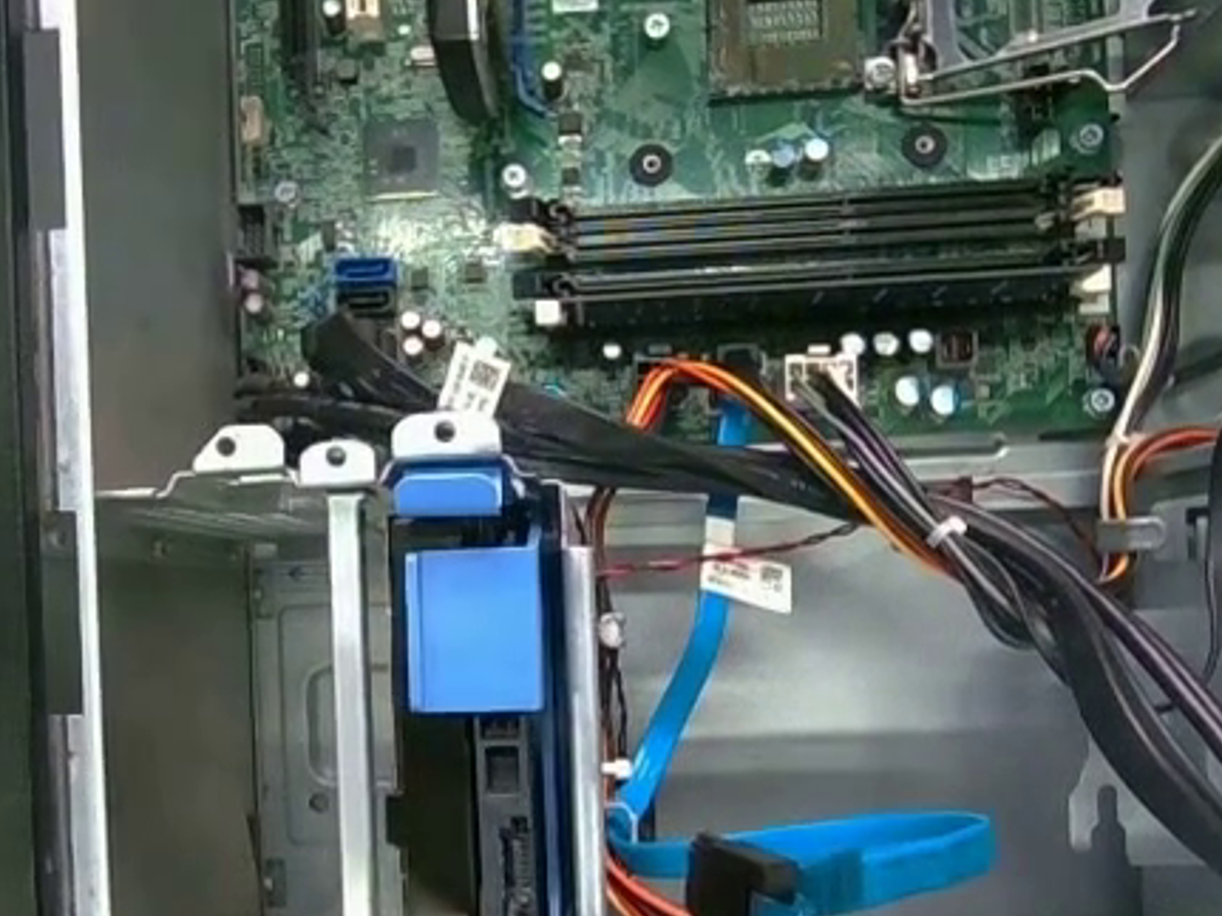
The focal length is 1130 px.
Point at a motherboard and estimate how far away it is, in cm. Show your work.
Location: (599, 140)
Opposite edges: (239, 168), (1115, 168)
Span in pixels = 1115 - 239 = 876 px
Physical span ≈ 24.4 cm
Distance from the camera = focal length · physical span / span in pixels = 1130 · 24.4 / 876 = 31.5 cm
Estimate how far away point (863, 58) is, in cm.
31.0
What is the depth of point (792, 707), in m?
0.331
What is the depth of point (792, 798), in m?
0.331
